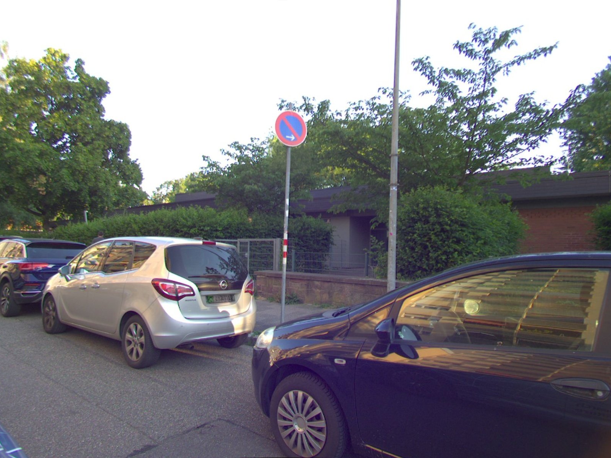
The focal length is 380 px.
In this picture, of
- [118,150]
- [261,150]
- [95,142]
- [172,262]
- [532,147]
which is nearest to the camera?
[172,262]

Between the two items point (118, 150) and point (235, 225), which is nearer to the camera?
point (235, 225)

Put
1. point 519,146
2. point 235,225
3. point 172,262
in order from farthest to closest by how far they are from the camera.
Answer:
point 235,225
point 519,146
point 172,262

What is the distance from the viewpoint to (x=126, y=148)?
23.5m

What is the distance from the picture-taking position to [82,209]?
74.7ft

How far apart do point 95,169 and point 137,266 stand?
62.3ft

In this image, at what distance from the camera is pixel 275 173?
599 inches

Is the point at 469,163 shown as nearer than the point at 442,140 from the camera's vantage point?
No

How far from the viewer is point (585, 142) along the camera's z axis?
150ft

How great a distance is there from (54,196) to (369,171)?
1790 centimetres

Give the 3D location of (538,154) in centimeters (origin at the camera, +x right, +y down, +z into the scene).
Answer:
(606, -190, 1028)

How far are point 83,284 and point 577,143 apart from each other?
5029cm

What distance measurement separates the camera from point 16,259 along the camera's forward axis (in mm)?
7005

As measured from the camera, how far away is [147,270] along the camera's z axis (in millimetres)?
4481

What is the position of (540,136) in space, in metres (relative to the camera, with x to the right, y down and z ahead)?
(5.82, -2.25, 9.79)

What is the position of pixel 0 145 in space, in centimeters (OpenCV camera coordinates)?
(-1593, -423, 1906)

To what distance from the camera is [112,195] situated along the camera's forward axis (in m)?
20.5

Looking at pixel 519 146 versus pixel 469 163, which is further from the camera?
pixel 469 163

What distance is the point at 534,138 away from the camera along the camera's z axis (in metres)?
9.86

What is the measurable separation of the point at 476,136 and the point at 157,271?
806 cm

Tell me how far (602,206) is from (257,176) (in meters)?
11.6

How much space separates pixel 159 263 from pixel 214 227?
25.9 feet

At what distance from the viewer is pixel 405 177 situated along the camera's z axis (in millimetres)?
11662
